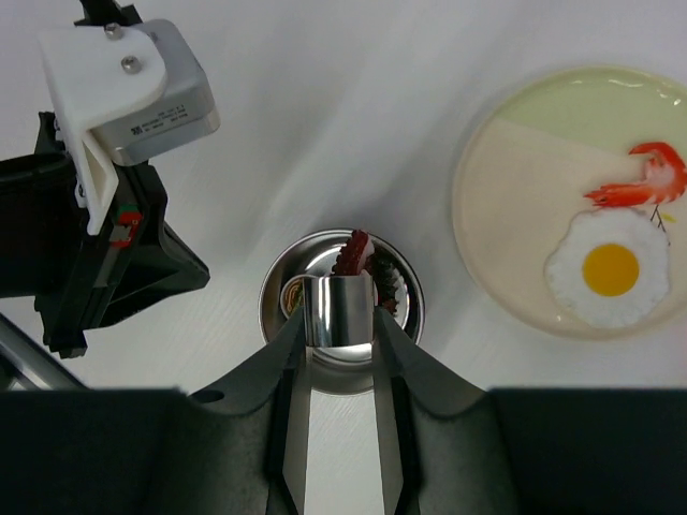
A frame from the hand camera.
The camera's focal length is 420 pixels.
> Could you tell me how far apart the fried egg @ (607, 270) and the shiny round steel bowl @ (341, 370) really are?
217 mm.
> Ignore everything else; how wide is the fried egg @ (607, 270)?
84 mm.
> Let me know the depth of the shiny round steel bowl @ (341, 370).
340 mm.
